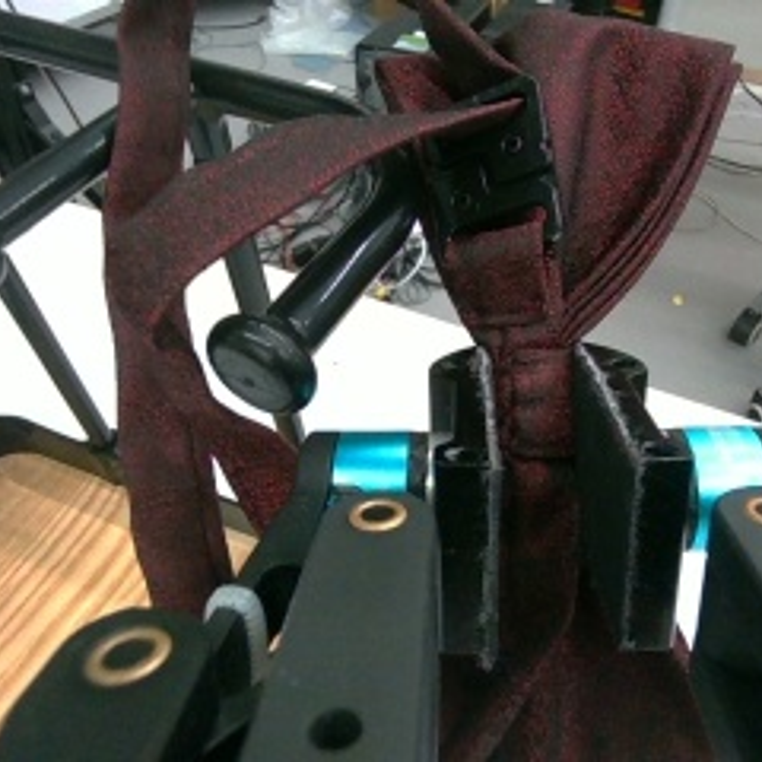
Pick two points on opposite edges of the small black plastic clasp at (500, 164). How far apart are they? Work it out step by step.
Actual size ≈ 1.7 cm
Edge pixels: (426, 175), (552, 157)
Apparent size = √((552 - 426)² + (175 - 157)²) = 127 px
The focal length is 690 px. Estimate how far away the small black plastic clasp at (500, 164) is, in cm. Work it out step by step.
Depth = focal length · actual size / apparent size = 690 · 1.7 / 127 = 9.2 cm
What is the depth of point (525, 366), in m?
0.10
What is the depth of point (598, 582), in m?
0.09
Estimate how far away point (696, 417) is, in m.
0.35
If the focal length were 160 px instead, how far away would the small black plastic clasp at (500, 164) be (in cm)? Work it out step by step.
Depth = focal length · actual size / apparent size = 160 · 1.7 / 127 = 2.1 cm
